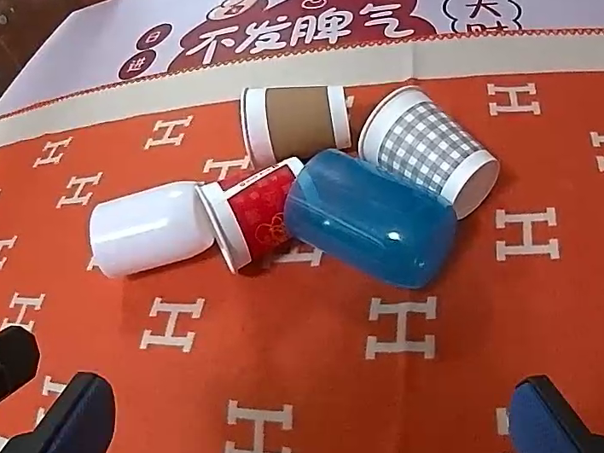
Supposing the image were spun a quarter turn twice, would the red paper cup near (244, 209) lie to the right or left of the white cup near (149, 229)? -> Left
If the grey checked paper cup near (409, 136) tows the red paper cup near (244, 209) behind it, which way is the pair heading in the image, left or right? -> Right
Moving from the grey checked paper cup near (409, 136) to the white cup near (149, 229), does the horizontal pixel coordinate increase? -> No
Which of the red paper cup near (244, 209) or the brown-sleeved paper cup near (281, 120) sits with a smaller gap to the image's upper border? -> The brown-sleeved paper cup
